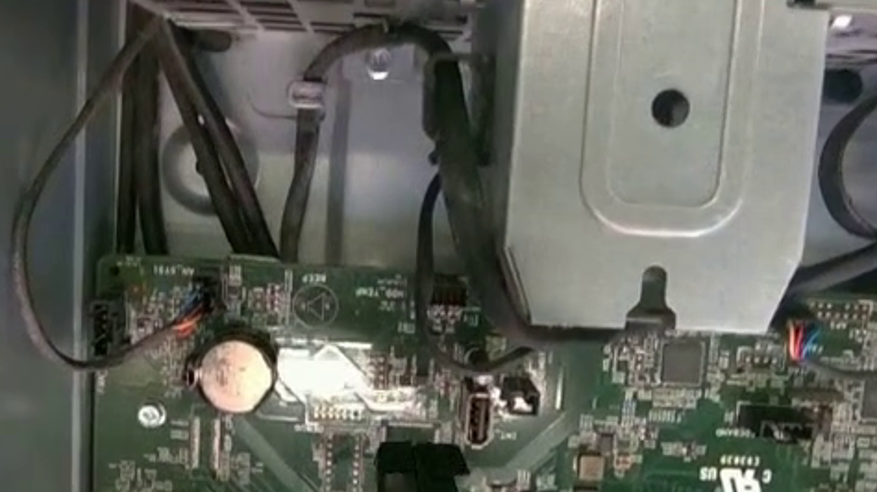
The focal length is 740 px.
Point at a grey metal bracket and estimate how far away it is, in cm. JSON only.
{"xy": [659, 89], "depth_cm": 11.4}
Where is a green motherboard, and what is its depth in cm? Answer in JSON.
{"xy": [704, 442], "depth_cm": 20.6}
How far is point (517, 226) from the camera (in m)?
0.116
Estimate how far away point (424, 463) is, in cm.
14.2
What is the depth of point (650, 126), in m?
0.115
